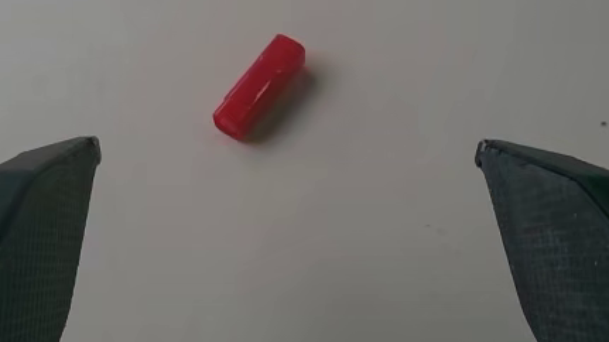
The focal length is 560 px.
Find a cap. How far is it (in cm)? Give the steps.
Location: (260, 85)
Edge pixels: (224, 132), (297, 41)
Size in the image = sqrt((297 - 224)^2 + (132 - 41)^2) = 117 px
True size ≈ 3.3 cm
Distance = focal length * true size / size in the image = 560 * 3.3 / 117 = 15.8 cm
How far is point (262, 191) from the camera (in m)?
0.140
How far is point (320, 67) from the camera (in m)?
0.159
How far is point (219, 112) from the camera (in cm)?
14.9
